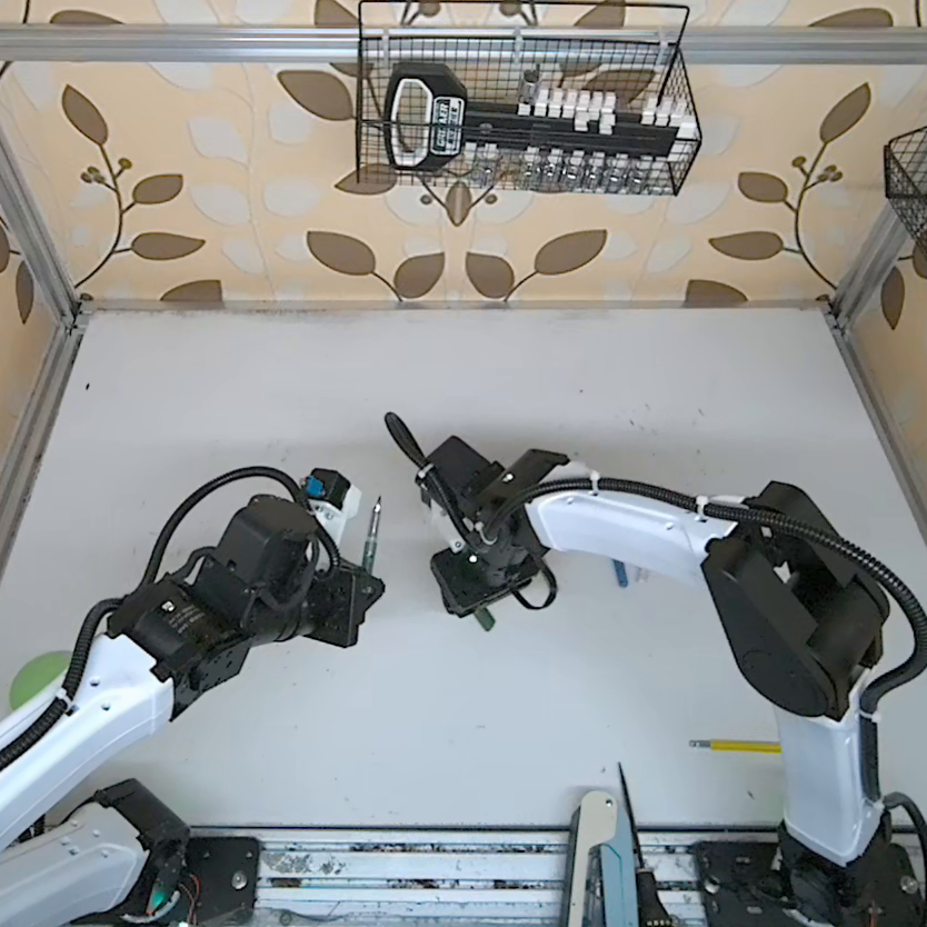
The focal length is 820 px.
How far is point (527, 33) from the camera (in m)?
0.922
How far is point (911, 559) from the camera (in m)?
0.967
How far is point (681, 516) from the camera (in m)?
0.570
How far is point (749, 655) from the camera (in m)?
0.523
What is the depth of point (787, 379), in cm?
113.7
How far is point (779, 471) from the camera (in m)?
1.056
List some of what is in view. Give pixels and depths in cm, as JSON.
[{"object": "beige blue utility tool", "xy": [599, 920], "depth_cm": 70.9}, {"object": "black socket set rail", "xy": [537, 138], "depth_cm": 85.8}]
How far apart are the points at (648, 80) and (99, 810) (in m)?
0.931
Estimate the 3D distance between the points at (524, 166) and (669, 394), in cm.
41.2
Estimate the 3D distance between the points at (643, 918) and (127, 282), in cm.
102.6
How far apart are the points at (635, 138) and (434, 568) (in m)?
0.485
